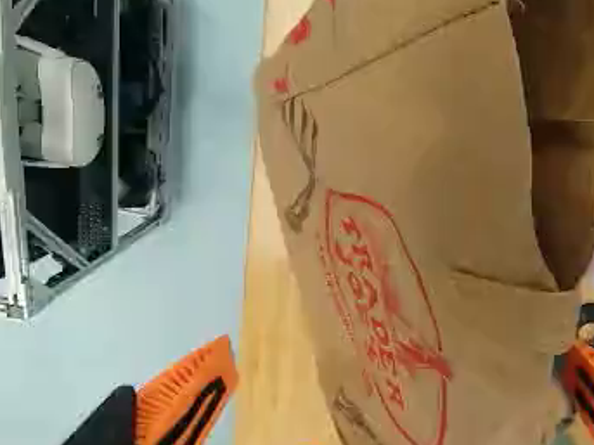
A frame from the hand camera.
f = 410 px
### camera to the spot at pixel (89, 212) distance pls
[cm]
The spot at pixel (89, 212) sits 91.0 centimeters from the camera.

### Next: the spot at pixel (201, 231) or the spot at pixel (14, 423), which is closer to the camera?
Between the spot at pixel (14, 423) and the spot at pixel (201, 231), the nearer to the camera turns out to be the spot at pixel (201, 231).

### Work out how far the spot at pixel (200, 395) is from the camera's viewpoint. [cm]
The camera is separated from the spot at pixel (200, 395) by 15.7 centimeters.

